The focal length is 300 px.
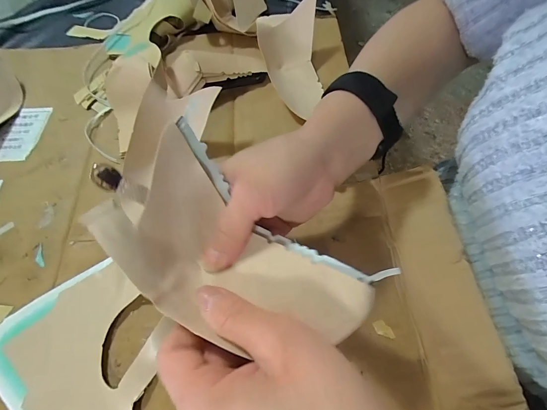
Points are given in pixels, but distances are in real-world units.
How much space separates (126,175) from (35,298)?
5.10 inches

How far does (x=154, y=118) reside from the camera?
0.974 feet

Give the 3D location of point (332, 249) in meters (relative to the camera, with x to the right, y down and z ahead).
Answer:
(0.051, 0.038, 0.258)

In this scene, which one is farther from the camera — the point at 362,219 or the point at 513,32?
the point at 362,219

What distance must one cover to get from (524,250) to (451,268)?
0.269 ft

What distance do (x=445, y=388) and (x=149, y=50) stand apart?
405 mm

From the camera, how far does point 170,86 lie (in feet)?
1.087

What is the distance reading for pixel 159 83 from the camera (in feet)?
0.978

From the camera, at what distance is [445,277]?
224mm

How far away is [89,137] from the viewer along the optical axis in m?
0.329

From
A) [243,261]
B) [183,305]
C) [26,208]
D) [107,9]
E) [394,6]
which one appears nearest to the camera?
[183,305]

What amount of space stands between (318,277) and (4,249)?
11.72 inches

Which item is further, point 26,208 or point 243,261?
point 26,208

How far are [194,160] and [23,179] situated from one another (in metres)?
0.258

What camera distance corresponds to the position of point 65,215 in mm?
291

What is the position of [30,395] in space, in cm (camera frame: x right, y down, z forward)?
(-17.9, 14.1, 22.0)

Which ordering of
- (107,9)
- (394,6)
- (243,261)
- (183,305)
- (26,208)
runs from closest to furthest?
(183,305), (243,261), (26,208), (107,9), (394,6)

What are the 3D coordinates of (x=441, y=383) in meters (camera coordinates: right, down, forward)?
(0.113, 0.120, 0.201)

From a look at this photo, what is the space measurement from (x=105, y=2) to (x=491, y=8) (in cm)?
51.9

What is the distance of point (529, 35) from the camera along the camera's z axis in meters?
0.158

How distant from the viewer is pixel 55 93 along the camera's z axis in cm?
37.5

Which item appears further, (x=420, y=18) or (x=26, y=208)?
(x=26, y=208)

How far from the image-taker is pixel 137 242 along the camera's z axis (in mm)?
170
